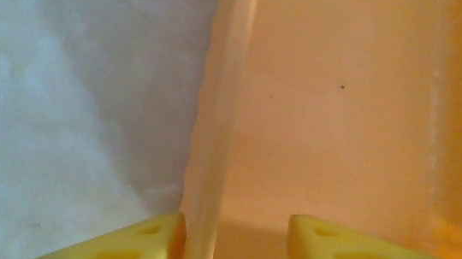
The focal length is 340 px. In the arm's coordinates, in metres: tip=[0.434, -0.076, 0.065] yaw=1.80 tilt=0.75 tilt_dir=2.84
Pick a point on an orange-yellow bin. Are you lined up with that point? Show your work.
Orange-yellow bin: pixel (357, 103)
Spot straight below the gripper: (186, 210)
Gap right in the picture ~ 0.085 m
Gap up in the picture ~ 0.050 m
Picture right, in the arm's axes = (cos(yaw), sin(yaw)) = (cos(1.80), sin(1.80)) = (-0.227, 0.974)
Picture up, in the arm's axes = (-sin(yaw), cos(yaw)) = (-0.974, -0.227)
Move = gap right * picture right + gap up * picture up = 0.085 * (-0.227, 0.974) + 0.050 * (-0.974, -0.227) = (-0.068, 0.071) m
Target = tip + move = (0.434, -0.076) + (-0.068, 0.071) = (0.366, -0.005) m
Length of the move = sqrt((-0.068)**2 + 0.071**2) = 0.098 m
Lined up (within 0.02 m)? 0.098 >= 0.02, so no
